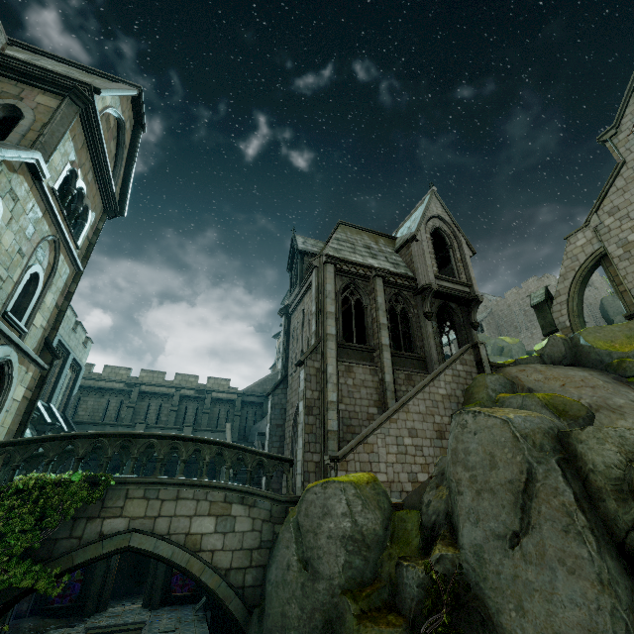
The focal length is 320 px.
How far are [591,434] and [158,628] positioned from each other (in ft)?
75.0

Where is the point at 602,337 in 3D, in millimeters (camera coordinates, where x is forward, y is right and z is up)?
(15906, 14340, -1019)

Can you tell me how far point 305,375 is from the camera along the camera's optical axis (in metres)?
15.2

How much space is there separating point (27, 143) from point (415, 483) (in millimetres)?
17879

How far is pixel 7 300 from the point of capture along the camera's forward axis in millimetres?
9758

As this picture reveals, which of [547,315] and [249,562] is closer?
[249,562]

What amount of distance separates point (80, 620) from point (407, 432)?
2170 cm

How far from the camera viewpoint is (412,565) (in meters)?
6.80

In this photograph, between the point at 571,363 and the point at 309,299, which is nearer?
the point at 571,363

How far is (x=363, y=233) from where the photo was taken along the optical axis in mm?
24859

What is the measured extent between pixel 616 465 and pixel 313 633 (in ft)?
22.8

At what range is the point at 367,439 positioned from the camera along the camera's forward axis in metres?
12.5

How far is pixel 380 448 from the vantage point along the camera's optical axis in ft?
41.0

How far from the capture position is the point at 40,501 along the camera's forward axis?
25.5ft

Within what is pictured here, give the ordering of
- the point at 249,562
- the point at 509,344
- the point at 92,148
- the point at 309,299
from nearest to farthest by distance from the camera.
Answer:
the point at 249,562 < the point at 92,148 < the point at 309,299 < the point at 509,344

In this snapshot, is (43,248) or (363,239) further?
(363,239)

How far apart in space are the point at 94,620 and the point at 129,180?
24.5 meters

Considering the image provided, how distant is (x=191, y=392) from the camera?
30.4m

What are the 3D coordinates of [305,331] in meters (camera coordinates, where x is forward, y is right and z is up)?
(20.03, -0.72, -0.91)

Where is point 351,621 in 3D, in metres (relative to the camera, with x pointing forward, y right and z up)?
(6.33, 0.68, -6.08)

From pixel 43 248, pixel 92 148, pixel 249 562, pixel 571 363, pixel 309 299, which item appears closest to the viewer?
pixel 249 562

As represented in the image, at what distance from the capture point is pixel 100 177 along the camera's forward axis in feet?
47.4

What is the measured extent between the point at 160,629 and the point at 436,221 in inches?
1181
